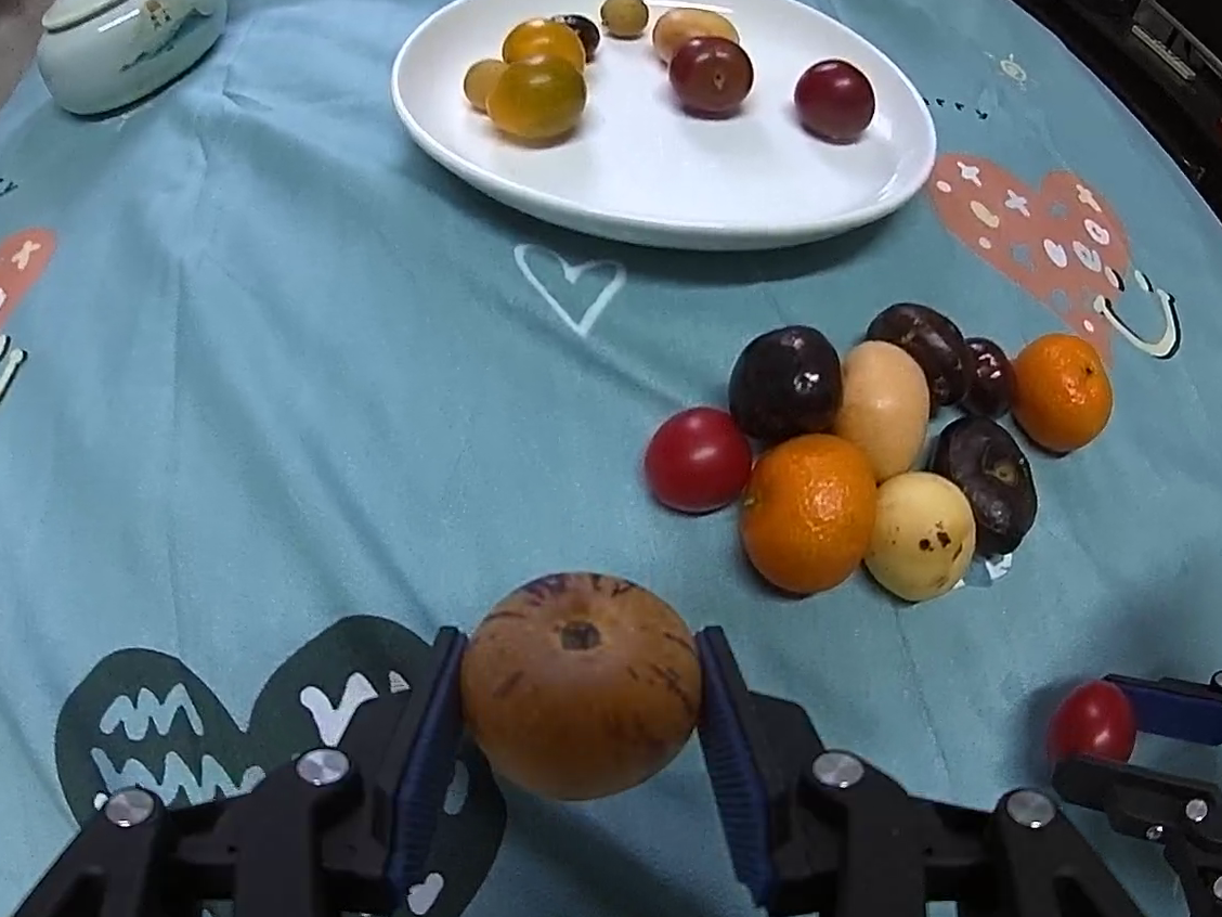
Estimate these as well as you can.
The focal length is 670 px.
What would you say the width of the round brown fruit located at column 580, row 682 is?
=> 1.5 inches
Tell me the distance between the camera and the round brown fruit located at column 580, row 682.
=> 3.8 inches
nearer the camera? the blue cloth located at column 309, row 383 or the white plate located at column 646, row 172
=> The blue cloth
